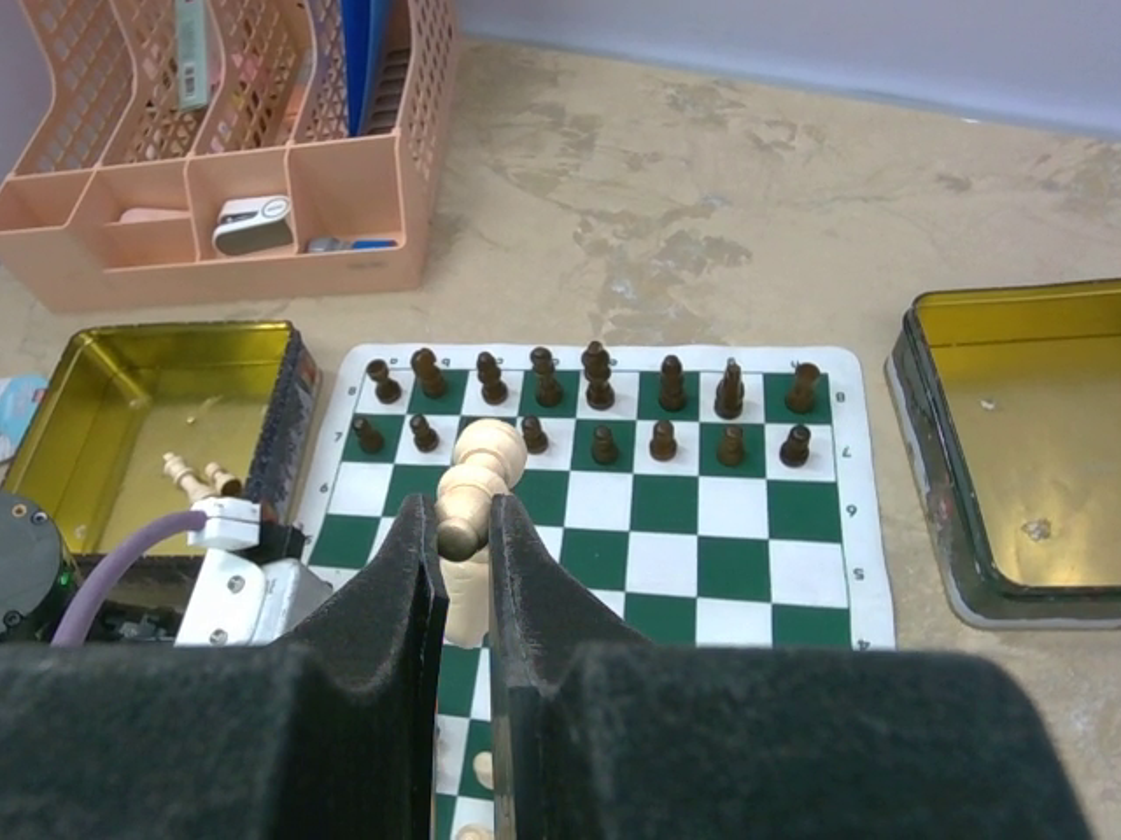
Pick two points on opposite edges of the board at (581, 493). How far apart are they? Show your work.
Actual size ≈ 33.2 cm
Endpoints: (304, 490), (875, 498)
Apparent size = √((875 - 304)² + (498 - 490)²) = 571 px
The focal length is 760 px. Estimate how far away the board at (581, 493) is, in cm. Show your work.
Distance from the camera = focal length × actual size / apparent size = 760 × 33.2 / 571 = 44.2 cm
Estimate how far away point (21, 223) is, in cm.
59.3
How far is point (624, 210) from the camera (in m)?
0.562
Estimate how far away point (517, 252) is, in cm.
55.9
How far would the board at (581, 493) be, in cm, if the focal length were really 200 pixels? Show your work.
Distance from the camera = focal length × actual size / apparent size = 200 × 33.2 / 571 = 11.6 cm
